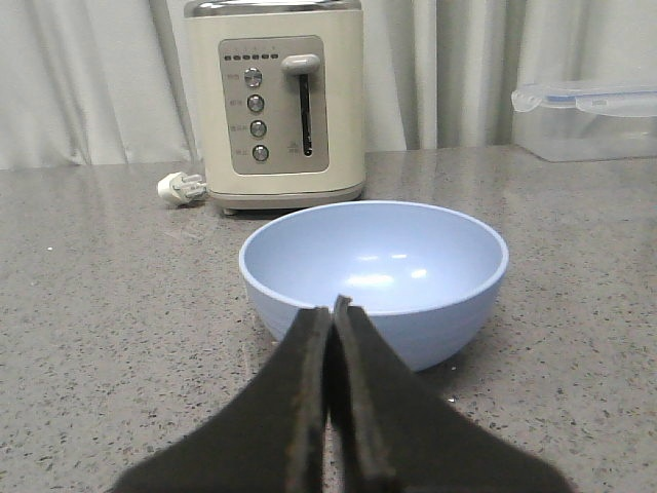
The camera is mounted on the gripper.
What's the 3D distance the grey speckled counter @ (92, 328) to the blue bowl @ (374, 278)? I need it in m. about 0.172 metres
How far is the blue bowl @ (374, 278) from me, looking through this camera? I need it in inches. about 12.3 inches
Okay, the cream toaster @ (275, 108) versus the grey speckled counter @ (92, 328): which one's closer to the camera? the grey speckled counter
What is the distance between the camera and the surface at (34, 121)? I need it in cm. about 67.9 centimetres
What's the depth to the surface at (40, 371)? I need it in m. about 0.266 metres
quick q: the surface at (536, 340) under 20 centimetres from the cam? no
